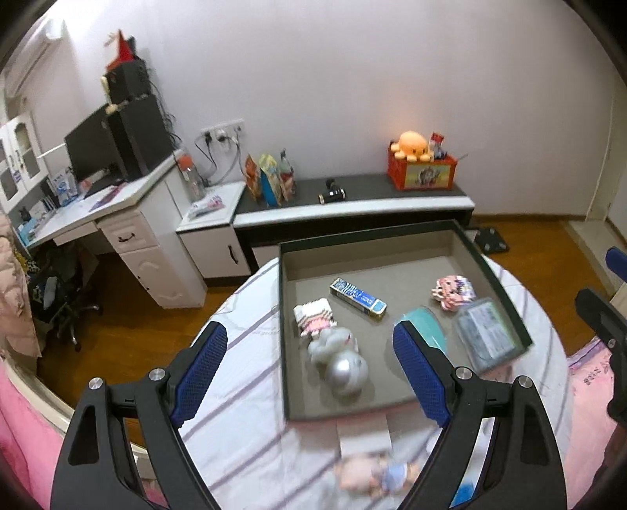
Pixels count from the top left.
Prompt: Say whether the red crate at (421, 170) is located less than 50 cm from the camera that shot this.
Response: No.

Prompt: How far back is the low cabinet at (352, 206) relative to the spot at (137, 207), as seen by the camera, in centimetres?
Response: 26.1

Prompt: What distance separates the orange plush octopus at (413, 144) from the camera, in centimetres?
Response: 95.1

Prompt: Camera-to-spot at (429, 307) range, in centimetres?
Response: 29.2

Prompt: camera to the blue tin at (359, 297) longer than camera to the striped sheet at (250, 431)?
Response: Yes.

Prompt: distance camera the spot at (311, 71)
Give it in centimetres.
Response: 88.5

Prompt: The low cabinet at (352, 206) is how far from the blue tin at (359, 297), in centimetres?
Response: 79.5

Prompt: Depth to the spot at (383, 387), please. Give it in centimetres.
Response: 22.8

